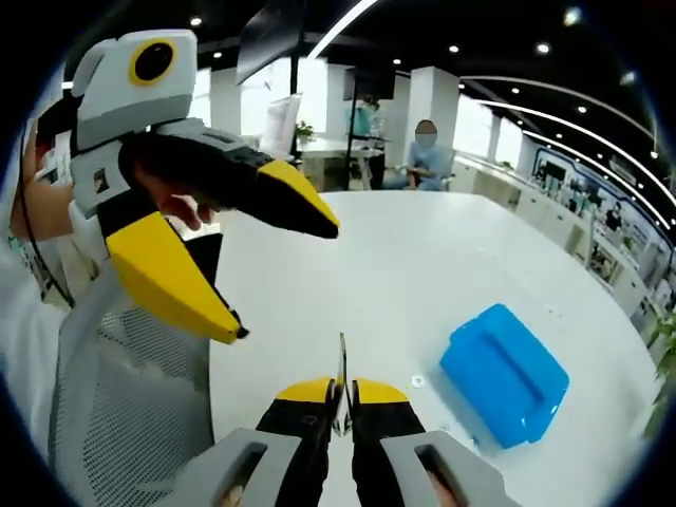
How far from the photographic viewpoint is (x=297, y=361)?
0.781ft

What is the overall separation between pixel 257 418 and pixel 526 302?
483 millimetres

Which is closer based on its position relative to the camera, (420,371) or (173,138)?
(173,138)

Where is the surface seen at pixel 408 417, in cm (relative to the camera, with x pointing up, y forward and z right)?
(-5.5, 6.8, 2.5)

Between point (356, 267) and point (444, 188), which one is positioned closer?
point (356, 267)

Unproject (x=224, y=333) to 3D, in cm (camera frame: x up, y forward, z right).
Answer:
(-2.1, 6.4, -3.8)

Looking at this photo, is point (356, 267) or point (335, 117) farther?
point (335, 117)

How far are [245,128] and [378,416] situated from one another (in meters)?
4.54

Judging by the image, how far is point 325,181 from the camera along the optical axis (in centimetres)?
261.1

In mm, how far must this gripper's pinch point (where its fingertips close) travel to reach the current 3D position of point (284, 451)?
82

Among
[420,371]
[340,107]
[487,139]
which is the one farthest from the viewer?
[487,139]

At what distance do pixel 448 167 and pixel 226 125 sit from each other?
3.80 m

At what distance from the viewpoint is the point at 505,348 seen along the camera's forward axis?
0.780 feet

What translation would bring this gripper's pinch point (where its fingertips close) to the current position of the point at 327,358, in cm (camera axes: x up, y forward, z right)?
(-4.1, 12.0, -1.9)

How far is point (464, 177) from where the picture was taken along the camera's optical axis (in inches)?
102.51

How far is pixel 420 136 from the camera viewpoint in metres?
1.76

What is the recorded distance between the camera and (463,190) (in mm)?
2682

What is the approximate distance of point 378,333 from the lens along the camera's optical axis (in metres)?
0.28

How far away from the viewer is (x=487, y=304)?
12.73 inches

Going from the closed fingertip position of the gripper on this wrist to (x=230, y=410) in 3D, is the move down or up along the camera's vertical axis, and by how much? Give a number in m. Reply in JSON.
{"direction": "down", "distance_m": 0.085}

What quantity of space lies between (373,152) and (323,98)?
8.433ft

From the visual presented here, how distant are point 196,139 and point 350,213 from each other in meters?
0.52

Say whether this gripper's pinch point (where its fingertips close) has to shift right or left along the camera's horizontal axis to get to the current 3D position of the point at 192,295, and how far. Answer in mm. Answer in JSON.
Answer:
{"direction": "left", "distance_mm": 50}

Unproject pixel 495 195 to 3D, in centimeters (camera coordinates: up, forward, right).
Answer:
(113.0, 268.1, 237.4)

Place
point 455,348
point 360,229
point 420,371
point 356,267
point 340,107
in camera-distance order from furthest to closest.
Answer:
point 340,107 > point 360,229 > point 356,267 > point 420,371 > point 455,348

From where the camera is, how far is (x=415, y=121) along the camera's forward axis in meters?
3.28

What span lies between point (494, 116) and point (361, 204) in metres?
6.01
